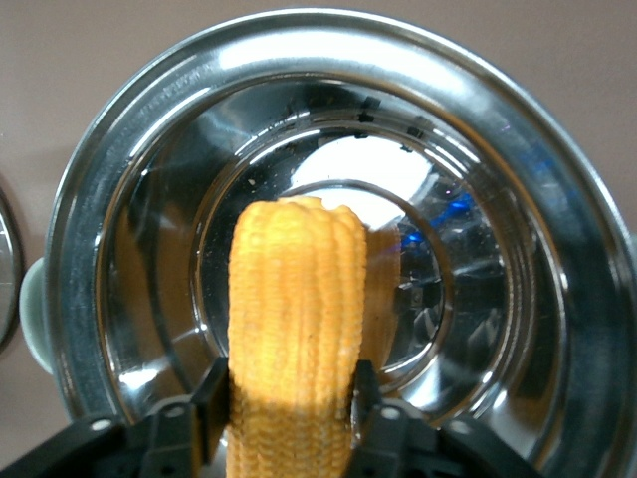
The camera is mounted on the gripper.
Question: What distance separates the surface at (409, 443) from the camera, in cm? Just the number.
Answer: 10.5

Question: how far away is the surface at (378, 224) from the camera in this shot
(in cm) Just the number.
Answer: 18.0

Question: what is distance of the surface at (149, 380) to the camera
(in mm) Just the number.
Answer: 204

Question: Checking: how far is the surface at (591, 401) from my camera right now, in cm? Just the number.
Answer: 13.3

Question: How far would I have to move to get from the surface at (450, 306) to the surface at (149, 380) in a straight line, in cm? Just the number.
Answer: 15.9

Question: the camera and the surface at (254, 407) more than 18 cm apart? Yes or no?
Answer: No.

